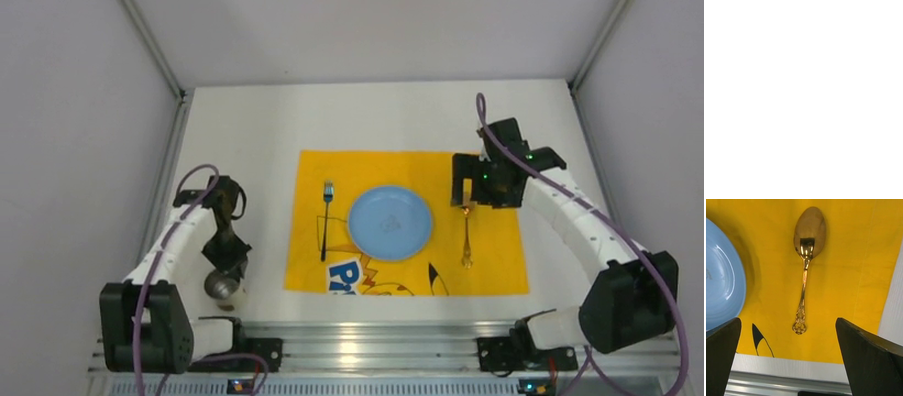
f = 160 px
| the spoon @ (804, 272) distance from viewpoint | 0.239 meters. |
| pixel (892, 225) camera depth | 0.216 meters. |
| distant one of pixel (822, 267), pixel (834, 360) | Pixel (834, 360). |
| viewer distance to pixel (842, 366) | 0.318 meters. |
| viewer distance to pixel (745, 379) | 0.358 meters. |
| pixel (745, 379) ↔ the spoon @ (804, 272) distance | 0.289 meters. |
